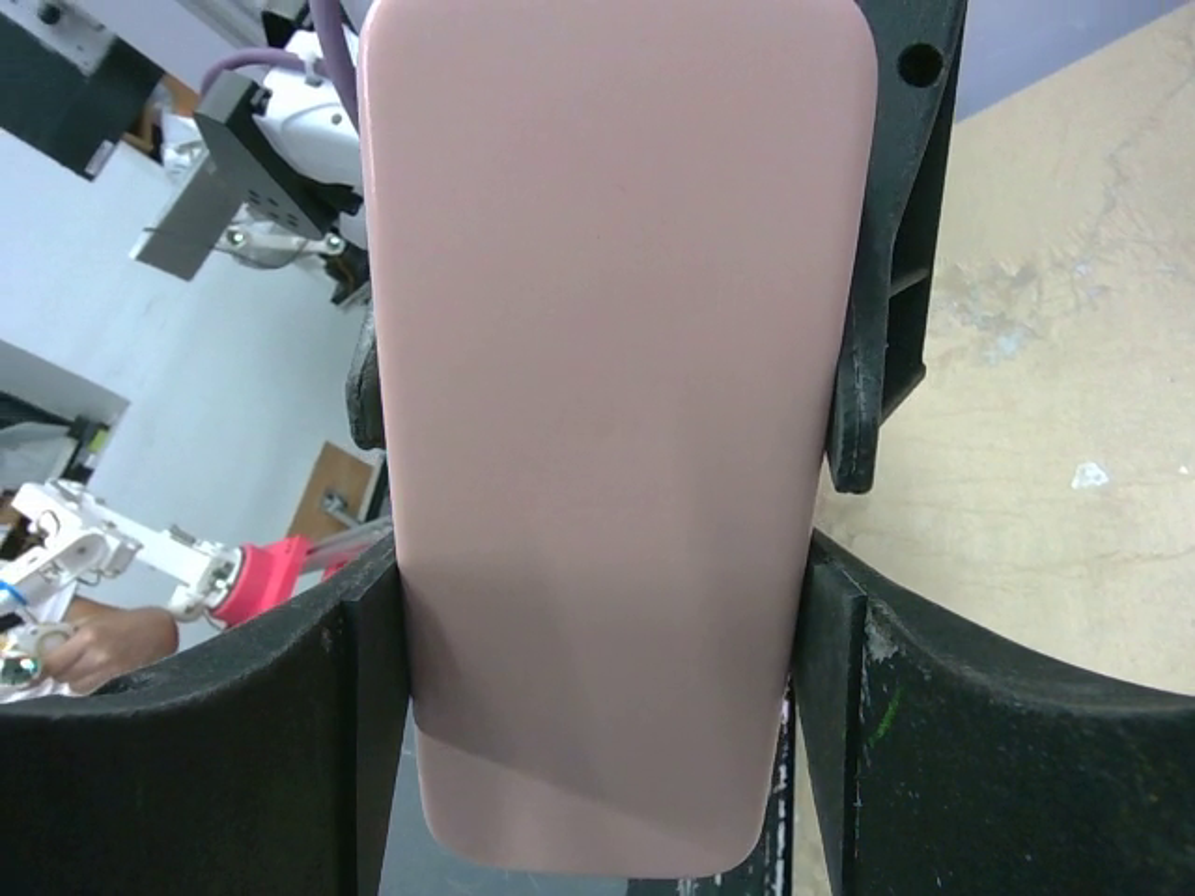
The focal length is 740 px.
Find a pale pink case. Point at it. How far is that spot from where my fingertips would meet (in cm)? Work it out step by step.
Where the fingertips would meet: pixel (604, 535), depth: about 15.0 cm
Pale pink case: pixel (617, 185), depth: about 8.8 cm
Forward = object depth - fingertip depth = 8.8 - 15.0 = -6.2 cm
Right of the fingertips: about 0.2 cm
Down from the fingertips: about -4.9 cm
Straight-line distance = sqrt(forward^2 + right^2 + down^2) = sqrt((-6.2)^2 + 0.2^2 + (-4.9)^2) = 7.9 cm
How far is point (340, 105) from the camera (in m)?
0.336
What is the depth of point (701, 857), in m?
0.133
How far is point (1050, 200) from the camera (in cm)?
49.5
